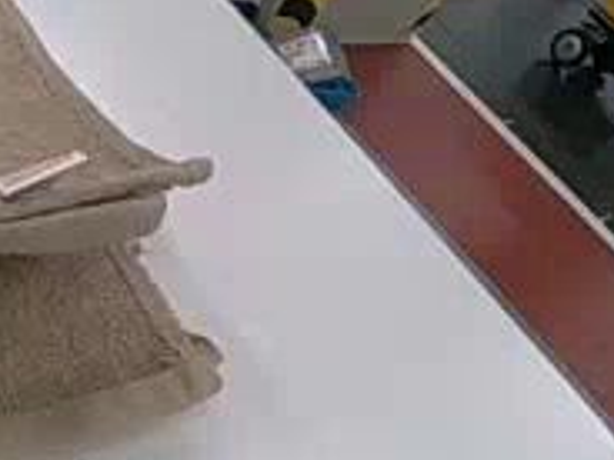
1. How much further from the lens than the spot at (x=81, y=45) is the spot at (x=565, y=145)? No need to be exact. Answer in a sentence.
The distance from the camera to the spot at (x=565, y=145) exceeds that to the spot at (x=81, y=45) by 9 ft.
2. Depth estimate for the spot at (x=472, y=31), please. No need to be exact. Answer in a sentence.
The distance from the camera to the spot at (x=472, y=31) is 12 ft.
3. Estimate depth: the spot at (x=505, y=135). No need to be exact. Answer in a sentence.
From the lens, the spot at (x=505, y=135) is about 10 ft away.
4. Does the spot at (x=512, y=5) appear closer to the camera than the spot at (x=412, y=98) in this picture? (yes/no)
no
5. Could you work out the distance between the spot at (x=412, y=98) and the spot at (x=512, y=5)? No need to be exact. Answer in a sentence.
From the spot at (x=412, y=98) to the spot at (x=512, y=5) it is 6 ft.
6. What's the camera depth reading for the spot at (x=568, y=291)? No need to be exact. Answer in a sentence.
The spot at (x=568, y=291) sits 8 ft from the camera.
